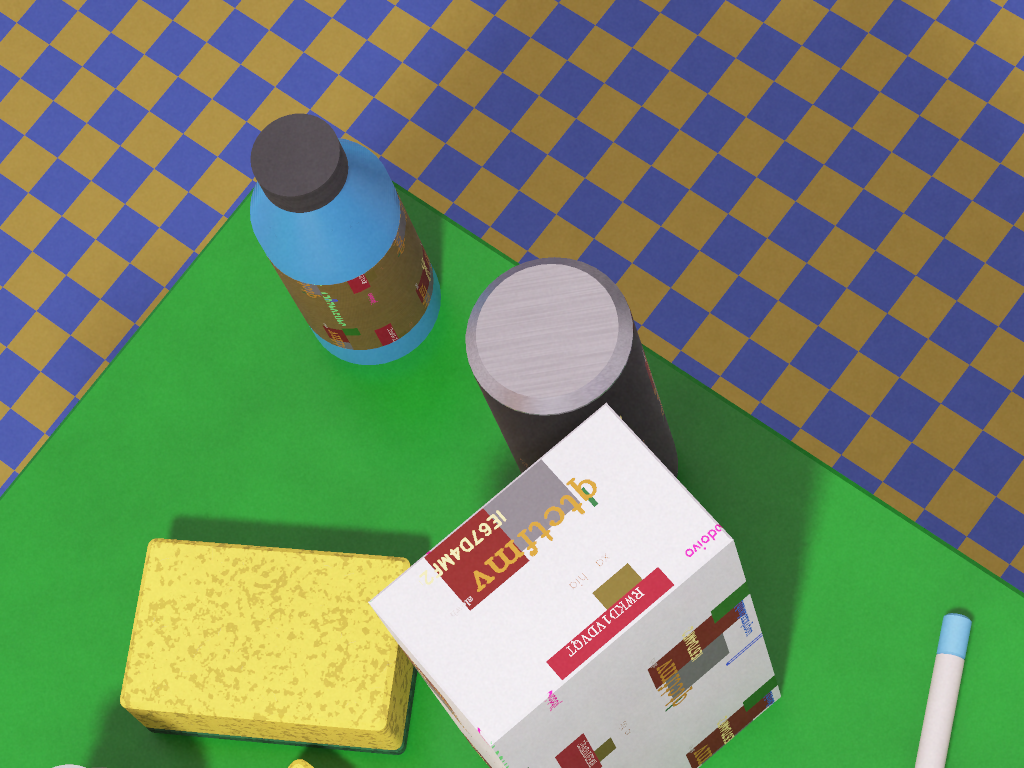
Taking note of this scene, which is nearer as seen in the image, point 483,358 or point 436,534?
point 483,358

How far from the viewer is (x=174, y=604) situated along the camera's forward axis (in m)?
1.002

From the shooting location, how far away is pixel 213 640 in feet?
3.264

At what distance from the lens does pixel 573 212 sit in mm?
2089

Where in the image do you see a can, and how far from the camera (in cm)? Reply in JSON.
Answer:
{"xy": [561, 358], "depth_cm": 90.5}

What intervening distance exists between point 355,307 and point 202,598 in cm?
11.3

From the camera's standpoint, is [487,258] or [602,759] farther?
[487,258]

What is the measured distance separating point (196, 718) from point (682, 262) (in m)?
1.109

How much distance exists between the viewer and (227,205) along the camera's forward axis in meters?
2.138

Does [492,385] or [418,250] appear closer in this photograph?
[492,385]

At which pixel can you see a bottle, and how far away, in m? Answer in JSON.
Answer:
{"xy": [341, 241], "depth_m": 0.976}

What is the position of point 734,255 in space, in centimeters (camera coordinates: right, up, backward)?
(15.7, 9.0, -205.7)

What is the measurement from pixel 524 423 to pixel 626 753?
0.356 feet

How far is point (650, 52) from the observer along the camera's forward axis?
83.69 inches

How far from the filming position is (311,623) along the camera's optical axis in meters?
0.991

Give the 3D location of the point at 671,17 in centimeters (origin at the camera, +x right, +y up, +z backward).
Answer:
(11.6, 26.7, -213.3)

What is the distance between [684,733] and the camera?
3.104 feet

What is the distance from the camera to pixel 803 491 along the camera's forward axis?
1.018 metres

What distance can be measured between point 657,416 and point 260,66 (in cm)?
125.4
